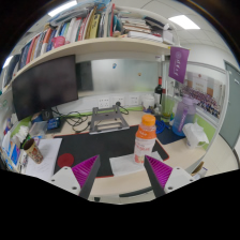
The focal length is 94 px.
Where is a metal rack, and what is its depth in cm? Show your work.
Location: (108, 118)
Edges: (90, 121), (122, 116)
Size in the image = √((122 − 90)² + (121 − 116)²) = 32 px
True size ≈ 20.2 cm
Depth = focal length × true size / size in the image = 94 × 20.2 / 32 = 59.3 cm
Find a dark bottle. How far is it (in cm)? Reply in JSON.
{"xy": [161, 96], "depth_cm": 67.2}
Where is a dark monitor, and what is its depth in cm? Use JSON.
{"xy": [45, 86], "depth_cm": 41.9}
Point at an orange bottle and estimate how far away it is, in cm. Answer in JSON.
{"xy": [145, 138], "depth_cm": 25.3}
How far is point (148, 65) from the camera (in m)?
0.638
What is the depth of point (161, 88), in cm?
65.1
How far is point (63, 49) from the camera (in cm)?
28.4
